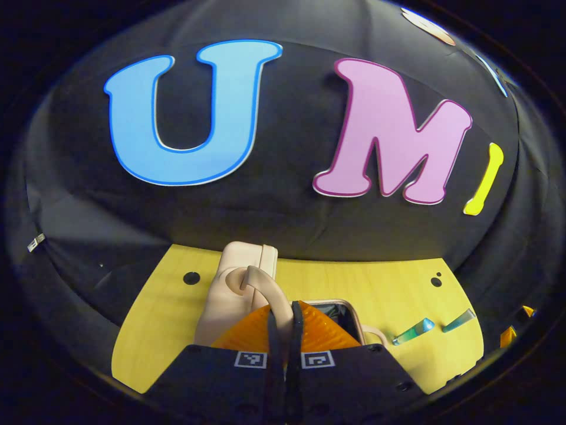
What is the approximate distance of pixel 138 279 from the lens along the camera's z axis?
544 mm

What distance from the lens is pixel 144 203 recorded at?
392 mm

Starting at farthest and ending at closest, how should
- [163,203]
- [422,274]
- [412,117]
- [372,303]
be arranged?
[422,274]
[372,303]
[163,203]
[412,117]

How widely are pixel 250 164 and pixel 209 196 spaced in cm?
12.1

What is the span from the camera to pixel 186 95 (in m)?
0.229

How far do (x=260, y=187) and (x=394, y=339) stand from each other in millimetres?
559

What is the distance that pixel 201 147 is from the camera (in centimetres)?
29.3

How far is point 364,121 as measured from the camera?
271 millimetres

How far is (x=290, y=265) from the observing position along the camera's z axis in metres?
0.602

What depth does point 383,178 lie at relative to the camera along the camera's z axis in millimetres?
339

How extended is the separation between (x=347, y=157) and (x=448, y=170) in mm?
278

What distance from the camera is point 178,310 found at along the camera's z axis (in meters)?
0.395

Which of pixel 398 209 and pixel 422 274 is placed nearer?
pixel 398 209

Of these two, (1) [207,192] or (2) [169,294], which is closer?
(1) [207,192]

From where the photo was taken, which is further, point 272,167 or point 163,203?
point 163,203

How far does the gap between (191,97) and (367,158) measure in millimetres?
334

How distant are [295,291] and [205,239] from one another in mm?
311

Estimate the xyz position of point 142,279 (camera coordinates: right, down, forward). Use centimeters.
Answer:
(-56.2, 29.5, 56.0)

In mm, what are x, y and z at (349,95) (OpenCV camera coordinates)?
(107, -219, 243)

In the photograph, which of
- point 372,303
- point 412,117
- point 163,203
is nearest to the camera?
point 412,117

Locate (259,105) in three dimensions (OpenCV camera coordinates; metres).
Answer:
(-0.039, -0.194, 0.261)

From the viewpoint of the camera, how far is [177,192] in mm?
362
